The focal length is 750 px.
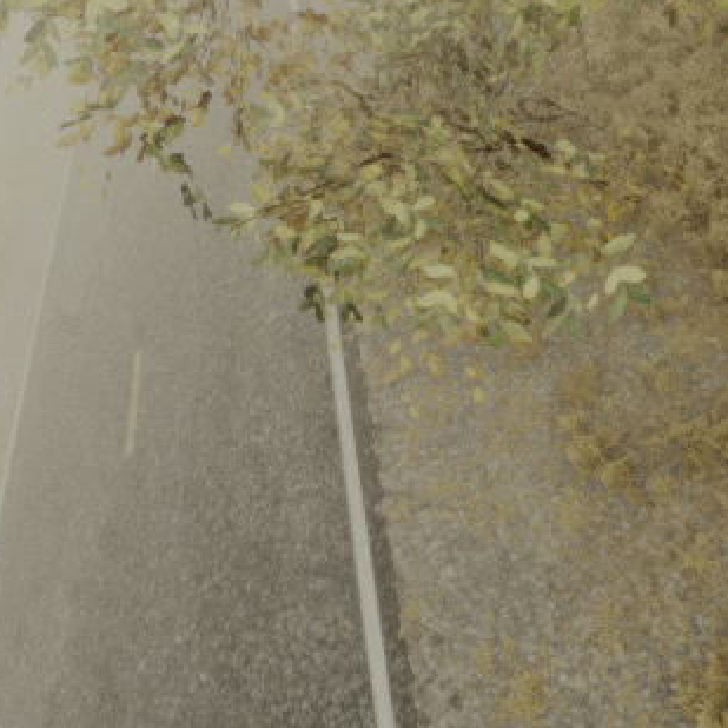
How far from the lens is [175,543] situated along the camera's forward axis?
30.8 feet

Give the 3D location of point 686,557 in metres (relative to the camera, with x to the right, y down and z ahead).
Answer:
(2.23, 1.30, 5.99)

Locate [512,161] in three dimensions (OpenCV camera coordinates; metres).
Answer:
(0.81, -1.15, 4.24)

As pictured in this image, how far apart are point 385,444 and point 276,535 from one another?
1.55m

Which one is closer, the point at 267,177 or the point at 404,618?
the point at 267,177

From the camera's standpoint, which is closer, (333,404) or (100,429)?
(333,404)

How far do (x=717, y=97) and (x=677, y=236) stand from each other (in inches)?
58.3

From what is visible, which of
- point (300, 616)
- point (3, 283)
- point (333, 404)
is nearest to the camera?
point (300, 616)

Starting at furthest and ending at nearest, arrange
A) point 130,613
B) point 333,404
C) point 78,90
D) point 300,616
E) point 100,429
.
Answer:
point 78,90
point 100,429
point 130,613
point 333,404
point 300,616

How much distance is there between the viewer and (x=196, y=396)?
1023 cm

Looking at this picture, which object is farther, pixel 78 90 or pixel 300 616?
pixel 78 90

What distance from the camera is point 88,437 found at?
37.8ft

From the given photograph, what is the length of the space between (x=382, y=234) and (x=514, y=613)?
396cm

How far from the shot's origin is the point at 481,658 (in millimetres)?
6807

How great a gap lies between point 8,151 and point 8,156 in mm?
157

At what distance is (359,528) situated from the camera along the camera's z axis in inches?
314

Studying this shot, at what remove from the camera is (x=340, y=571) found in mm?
7905

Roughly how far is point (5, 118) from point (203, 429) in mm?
18778

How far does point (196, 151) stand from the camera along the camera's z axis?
42.7 ft

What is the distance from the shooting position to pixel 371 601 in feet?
24.9

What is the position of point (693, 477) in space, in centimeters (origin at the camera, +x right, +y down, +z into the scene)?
(235, 76, 606)

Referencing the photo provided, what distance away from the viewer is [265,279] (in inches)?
409

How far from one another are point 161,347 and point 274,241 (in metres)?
7.06
